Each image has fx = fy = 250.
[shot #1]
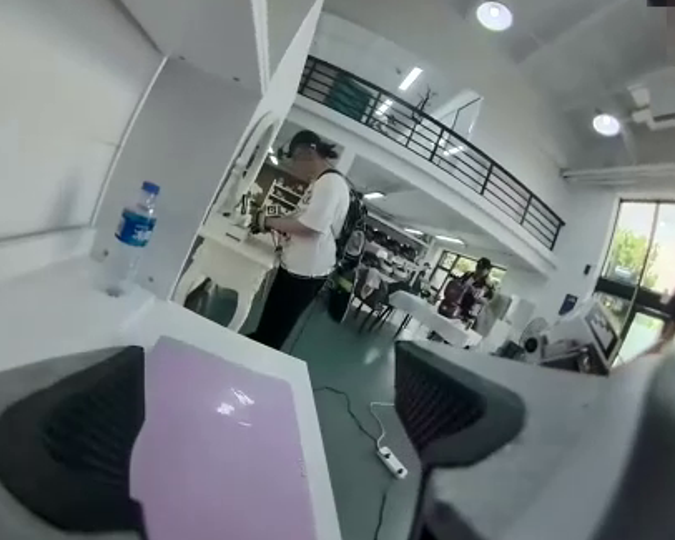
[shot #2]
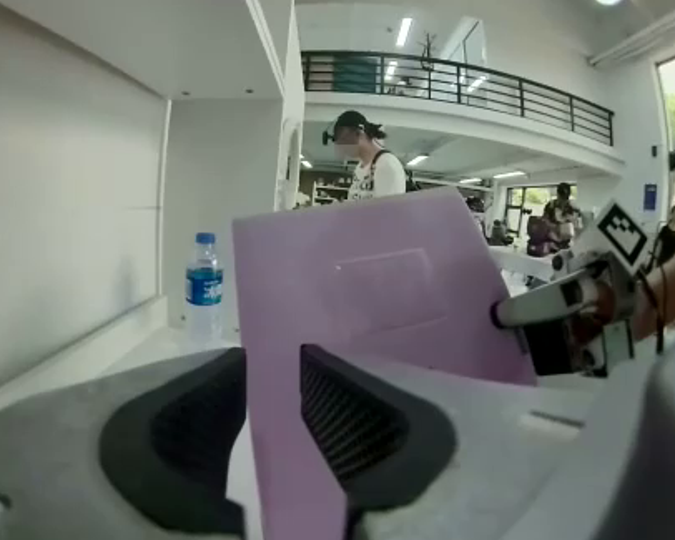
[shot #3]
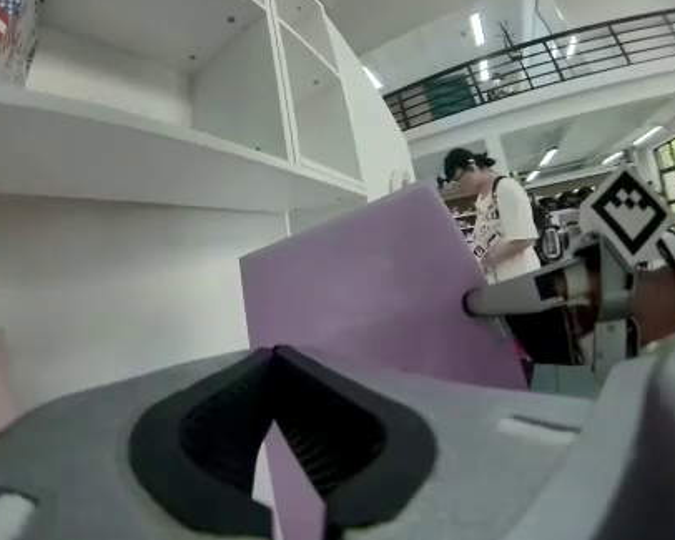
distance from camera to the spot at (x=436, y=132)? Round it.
around 140 inches
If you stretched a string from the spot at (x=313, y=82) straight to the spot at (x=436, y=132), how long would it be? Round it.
around 149 inches
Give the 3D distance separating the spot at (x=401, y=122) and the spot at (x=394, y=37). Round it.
around 61 inches
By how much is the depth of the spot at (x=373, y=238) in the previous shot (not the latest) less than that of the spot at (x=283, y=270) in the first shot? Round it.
45 inches
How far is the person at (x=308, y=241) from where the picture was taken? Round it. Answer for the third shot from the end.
around 51 inches
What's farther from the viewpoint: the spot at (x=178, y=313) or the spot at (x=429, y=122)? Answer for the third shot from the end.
the spot at (x=429, y=122)
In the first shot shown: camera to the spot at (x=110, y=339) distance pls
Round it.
around 11 inches
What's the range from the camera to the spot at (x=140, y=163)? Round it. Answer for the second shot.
around 13 inches
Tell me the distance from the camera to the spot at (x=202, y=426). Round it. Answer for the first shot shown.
around 10 inches
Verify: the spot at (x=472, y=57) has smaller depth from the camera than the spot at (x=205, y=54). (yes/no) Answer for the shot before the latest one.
no
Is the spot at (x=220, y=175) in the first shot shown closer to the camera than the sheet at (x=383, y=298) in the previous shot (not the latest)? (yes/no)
no
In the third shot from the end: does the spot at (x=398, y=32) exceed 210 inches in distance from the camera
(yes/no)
no
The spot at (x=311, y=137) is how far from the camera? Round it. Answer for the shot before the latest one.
around 160 inches
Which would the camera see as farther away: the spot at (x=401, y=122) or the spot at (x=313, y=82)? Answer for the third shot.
the spot at (x=401, y=122)
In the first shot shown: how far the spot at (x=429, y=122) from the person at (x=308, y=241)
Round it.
around 171 inches
